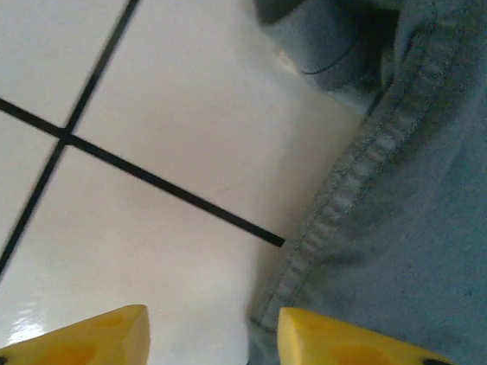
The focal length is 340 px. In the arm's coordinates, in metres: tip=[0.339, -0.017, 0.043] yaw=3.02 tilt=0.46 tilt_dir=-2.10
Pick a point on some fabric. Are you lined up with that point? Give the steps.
Fabric: at (384, 257)
Going straight down, the gripper lands at: (194, 286)
Gap right in the image ≈ 0.071 m
Gap up in the image ≈ 0.011 m
Image right, in the arm's axes = (cos(yaw), sin(yaw)) = (cos(3.02), sin(3.02)) = (-0.993, 0.121)
Image up, in the arm's axes = (-sin(yaw), cos(yaw)) = (-0.121, -0.993)
Move = gap right × image right + gap up × image up = 0.071 × (-0.993, 0.121) + 0.011 × (-0.121, -0.993) = (-0.072, -0.002) m
Goal = tip + move = (0.339, -0.017) + (-0.072, -0.002) = (0.267, -0.019) m
Length of the move = √((-0.072)² + (-0.002)²) = 0.072 m
Lined up (within 0.02 m)? 0.072 ≥ 0.02, so no
